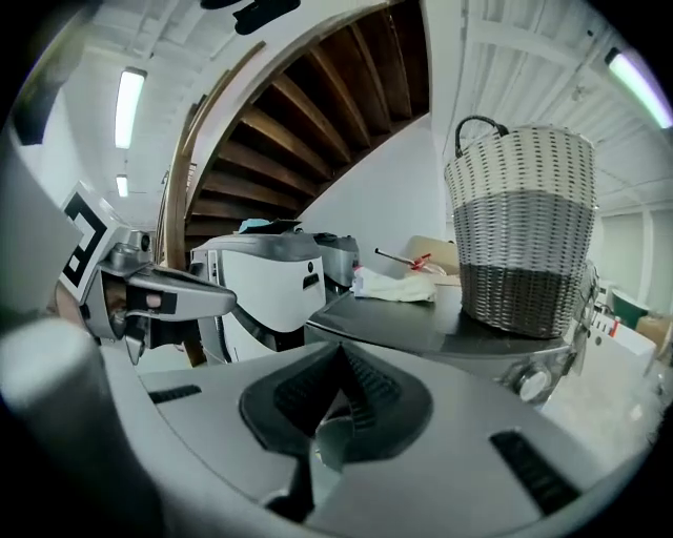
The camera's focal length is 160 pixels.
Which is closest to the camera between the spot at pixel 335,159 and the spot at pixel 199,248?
The spot at pixel 199,248 is in front.
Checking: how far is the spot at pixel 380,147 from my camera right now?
Close to 5 ft.
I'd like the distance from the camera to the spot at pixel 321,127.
Estimated at 3 ft.
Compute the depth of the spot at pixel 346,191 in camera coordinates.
The spot at pixel 346,191 sits about 6 ft away.
